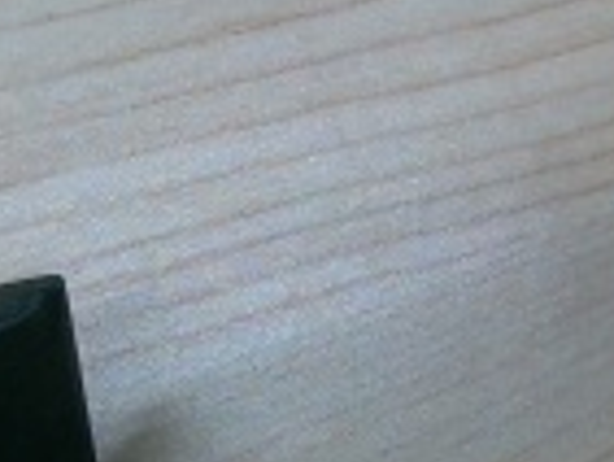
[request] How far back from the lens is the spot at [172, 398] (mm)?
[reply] 103mm
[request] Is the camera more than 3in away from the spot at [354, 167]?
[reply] yes
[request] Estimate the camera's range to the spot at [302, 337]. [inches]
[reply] 4.1in
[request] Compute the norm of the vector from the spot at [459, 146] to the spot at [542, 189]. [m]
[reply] 0.011m
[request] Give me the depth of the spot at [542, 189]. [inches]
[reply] 4.3in
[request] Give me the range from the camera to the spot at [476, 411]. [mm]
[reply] 97mm
